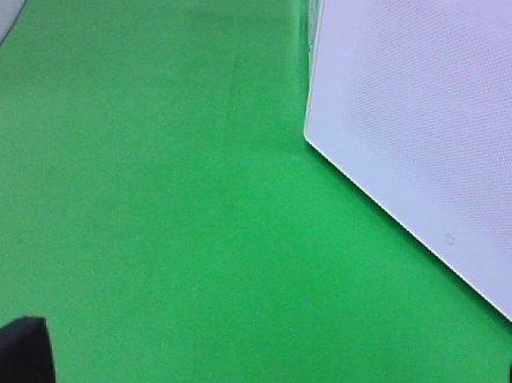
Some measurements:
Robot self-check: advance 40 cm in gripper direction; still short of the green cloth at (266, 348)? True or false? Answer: false
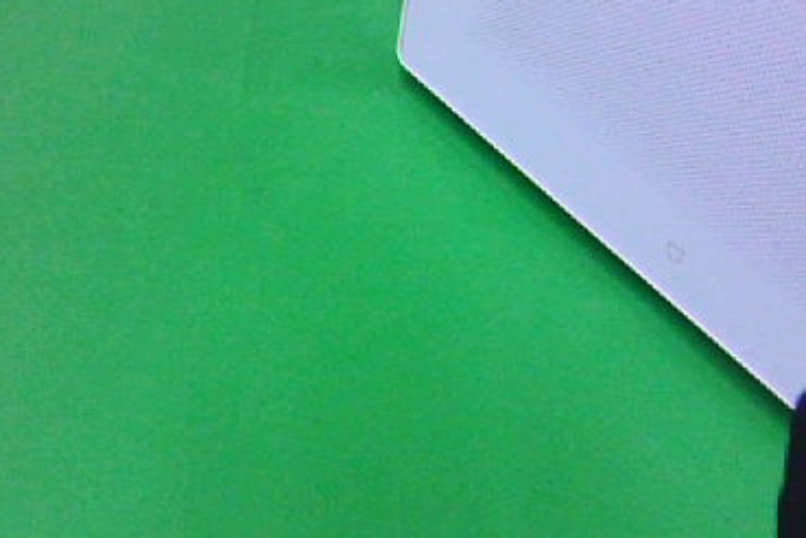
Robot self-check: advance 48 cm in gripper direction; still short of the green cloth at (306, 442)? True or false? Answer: false
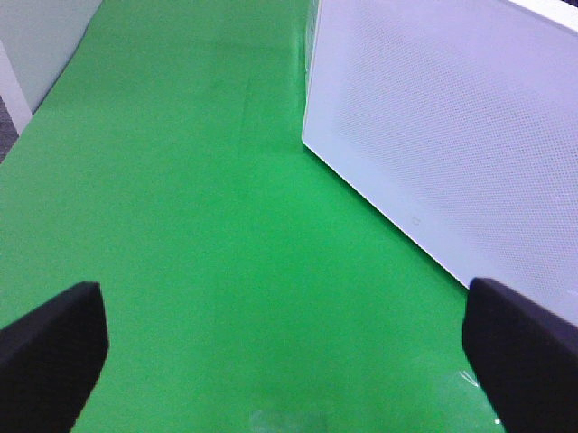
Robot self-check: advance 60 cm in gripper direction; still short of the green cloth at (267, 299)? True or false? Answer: false
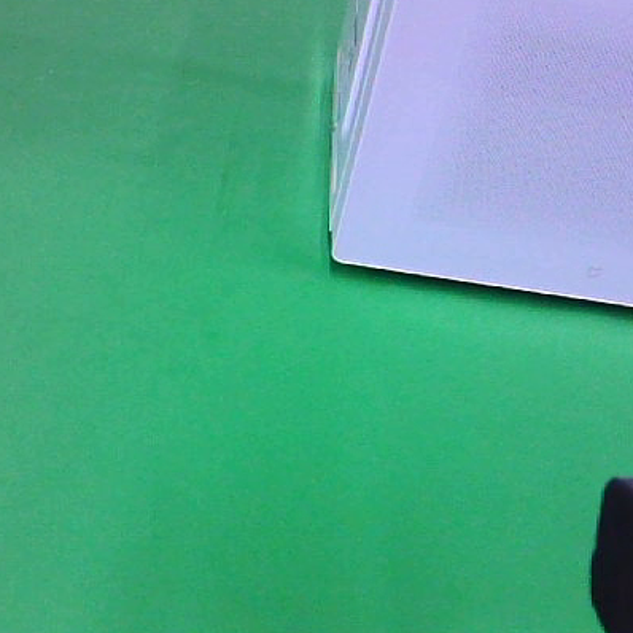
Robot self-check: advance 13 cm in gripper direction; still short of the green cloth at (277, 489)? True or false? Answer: true
